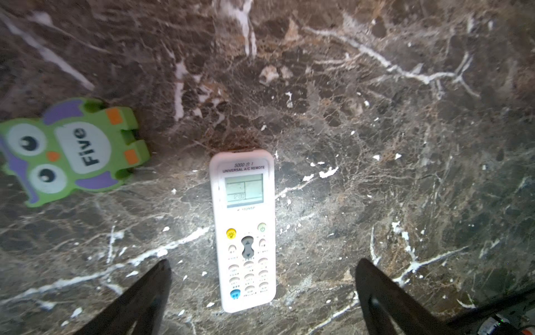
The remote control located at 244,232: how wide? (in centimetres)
The width of the remote control located at 244,232 is 4.9 cm.

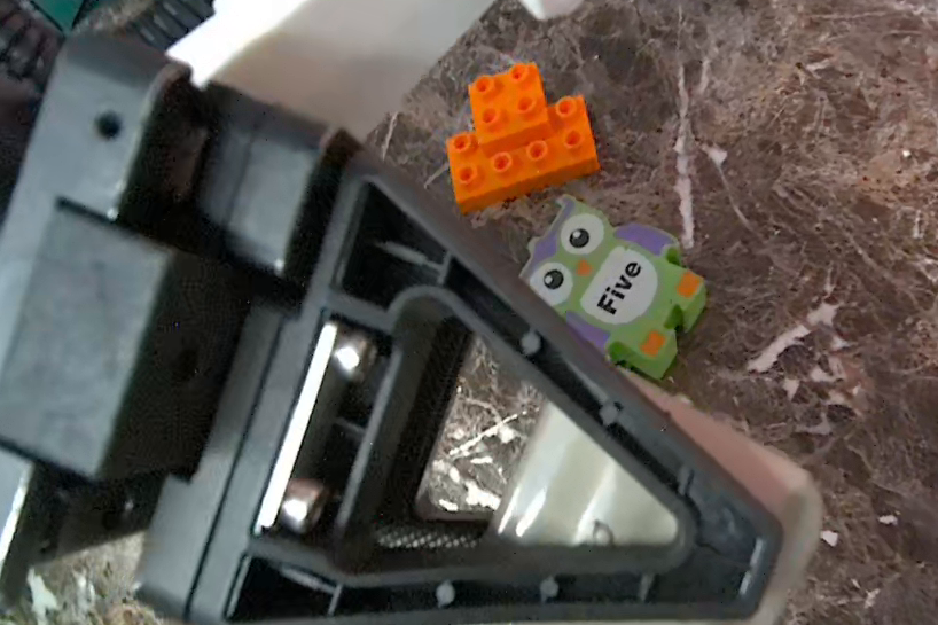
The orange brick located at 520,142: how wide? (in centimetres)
The width of the orange brick located at 520,142 is 6.4 cm.

